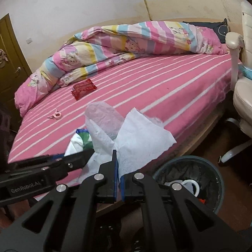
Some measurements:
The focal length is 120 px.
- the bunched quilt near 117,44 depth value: 670 mm
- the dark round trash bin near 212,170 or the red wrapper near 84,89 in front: the dark round trash bin
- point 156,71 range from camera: 505 mm
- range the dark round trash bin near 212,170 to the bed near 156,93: 339 mm
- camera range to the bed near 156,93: 363 mm
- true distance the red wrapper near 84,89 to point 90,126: 422 mm
